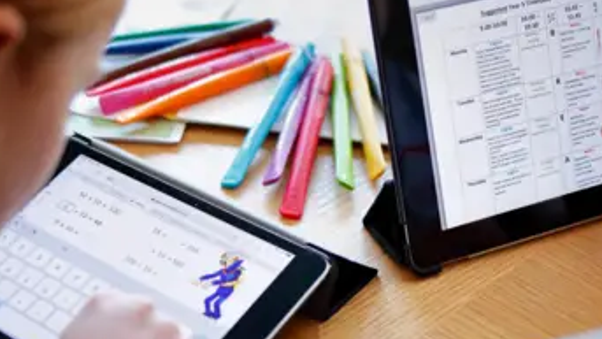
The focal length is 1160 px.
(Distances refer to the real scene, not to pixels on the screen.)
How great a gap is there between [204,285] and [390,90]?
0.56ft

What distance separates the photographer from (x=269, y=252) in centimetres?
72

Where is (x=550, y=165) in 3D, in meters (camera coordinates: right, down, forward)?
(0.17, 0.00, 0.78)

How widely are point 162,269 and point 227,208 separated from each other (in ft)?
0.19

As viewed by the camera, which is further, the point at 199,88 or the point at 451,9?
the point at 199,88

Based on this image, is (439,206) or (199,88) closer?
(439,206)

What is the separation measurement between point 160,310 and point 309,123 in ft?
0.68

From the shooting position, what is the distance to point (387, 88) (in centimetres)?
74

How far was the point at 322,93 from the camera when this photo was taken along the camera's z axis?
875 mm

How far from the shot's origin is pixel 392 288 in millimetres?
733

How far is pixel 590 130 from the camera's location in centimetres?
79

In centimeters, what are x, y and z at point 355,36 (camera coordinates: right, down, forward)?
(4, -11, 95)

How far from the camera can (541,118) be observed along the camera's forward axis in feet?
2.55

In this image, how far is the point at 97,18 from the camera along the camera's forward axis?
1.81 ft

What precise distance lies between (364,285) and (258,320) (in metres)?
0.08

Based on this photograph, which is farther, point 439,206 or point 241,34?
point 241,34

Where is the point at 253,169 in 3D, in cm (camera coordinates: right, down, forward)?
(-3, 0, 83)

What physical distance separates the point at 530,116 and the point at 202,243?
234 millimetres

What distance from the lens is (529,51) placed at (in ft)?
2.53

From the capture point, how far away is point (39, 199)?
0.77 metres

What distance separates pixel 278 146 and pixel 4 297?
0.22 metres
